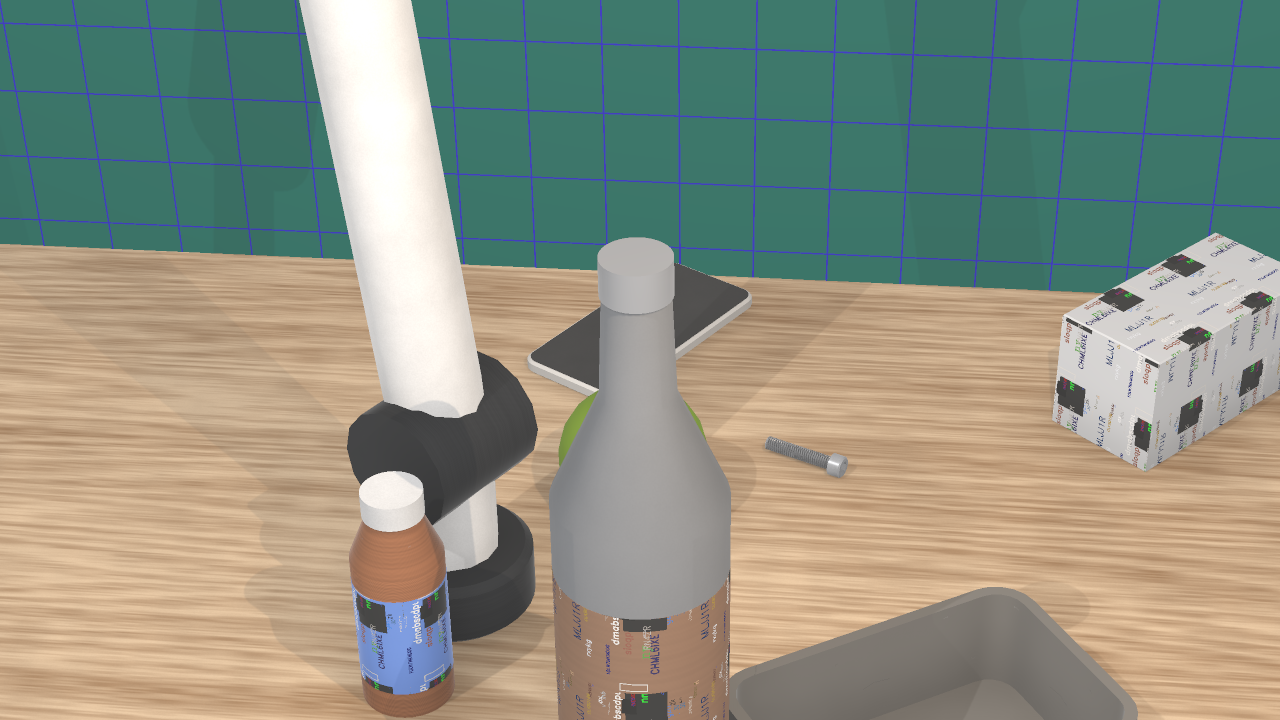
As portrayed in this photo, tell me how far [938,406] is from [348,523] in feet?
1.15

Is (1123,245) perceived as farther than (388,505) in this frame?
Yes

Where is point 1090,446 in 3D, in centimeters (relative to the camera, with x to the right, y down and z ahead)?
(25.5, 4.9, 129.6)

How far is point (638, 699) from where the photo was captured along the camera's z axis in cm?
96.5

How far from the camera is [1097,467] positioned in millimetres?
1279

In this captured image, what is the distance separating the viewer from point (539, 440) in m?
1.31

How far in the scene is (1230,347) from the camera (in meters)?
1.28

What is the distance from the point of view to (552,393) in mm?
1349

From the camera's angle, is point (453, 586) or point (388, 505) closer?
point (388, 505)

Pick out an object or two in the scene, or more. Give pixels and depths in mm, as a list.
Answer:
- bolt (809, 456): 1278 mm
- box (1171, 352): 1243 mm

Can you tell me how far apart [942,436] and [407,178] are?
1.314 ft

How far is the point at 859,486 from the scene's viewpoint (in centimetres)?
126.7

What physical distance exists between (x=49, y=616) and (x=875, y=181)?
0.71 metres

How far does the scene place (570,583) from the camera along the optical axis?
0.95m

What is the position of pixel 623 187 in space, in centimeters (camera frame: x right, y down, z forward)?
(-1.2, -12.6, 167.3)

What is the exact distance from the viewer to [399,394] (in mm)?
1104

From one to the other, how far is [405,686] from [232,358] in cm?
35.0

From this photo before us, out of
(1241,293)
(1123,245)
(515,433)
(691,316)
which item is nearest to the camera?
(515,433)
